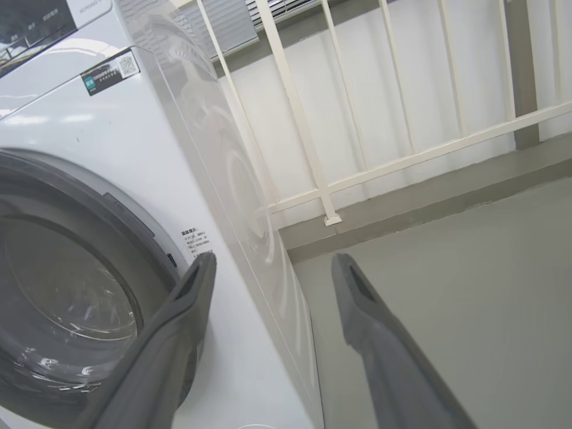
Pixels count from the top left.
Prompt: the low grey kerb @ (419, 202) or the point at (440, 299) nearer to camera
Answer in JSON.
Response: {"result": "point at (440, 299)"}

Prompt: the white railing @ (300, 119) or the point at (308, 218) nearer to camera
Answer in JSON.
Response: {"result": "white railing @ (300, 119)"}

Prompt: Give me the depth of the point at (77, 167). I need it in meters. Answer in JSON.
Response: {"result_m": 0.317}

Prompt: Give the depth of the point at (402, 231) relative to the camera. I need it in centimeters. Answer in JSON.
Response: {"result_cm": 108.9}

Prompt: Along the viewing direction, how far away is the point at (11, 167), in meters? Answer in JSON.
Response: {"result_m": 0.277}

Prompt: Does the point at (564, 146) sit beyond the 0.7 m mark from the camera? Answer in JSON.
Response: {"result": true}

